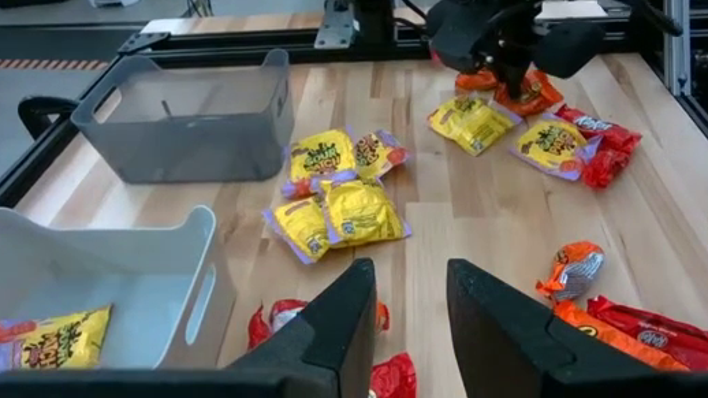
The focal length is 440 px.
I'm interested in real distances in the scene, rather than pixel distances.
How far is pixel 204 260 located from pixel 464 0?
1.083 feet

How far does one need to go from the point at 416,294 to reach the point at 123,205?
308 mm

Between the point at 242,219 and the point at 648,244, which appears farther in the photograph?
the point at 242,219

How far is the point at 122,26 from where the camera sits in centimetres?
297.2

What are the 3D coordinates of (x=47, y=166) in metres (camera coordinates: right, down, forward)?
(-0.345, -0.037, 0.509)

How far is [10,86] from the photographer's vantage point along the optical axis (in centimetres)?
249.7

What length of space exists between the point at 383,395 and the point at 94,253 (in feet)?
0.848

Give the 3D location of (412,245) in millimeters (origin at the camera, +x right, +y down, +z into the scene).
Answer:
(51, 40, 383)

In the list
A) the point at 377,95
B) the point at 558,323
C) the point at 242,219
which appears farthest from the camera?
the point at 377,95

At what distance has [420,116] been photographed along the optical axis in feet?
1.697

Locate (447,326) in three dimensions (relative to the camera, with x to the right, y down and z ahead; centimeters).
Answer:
(7.0, 9.4, 32.6)

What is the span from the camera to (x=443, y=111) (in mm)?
500

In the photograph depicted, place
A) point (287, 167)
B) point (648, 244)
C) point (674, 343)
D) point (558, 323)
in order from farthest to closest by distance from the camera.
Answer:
point (287, 167)
point (648, 244)
point (674, 343)
point (558, 323)

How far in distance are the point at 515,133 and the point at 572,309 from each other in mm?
233

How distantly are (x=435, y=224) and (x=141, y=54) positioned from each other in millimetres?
522

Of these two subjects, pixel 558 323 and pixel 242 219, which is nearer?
pixel 558 323

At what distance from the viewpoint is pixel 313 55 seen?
2.053 ft

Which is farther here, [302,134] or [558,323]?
[302,134]

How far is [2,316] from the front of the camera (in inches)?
13.78

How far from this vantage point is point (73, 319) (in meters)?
0.348

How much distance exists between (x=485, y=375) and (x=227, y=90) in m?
0.529

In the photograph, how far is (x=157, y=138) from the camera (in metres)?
0.424

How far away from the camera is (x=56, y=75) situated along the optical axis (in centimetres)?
254.5
